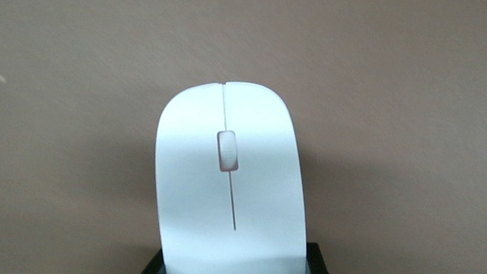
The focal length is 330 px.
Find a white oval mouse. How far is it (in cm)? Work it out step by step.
Location: (230, 201)
Edge pixels: (158, 215), (303, 201)
Span in the image = sqrt((303 - 158)^2 + (215 - 201)^2) = 146 px
Actual span ≈ 5.8 cm
Distance = focal length * actual span / span in the image = 330 * 5.8 / 146 = 13.1 cm
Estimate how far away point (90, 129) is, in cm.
17.3
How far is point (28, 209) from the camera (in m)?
0.171
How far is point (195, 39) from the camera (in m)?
0.176
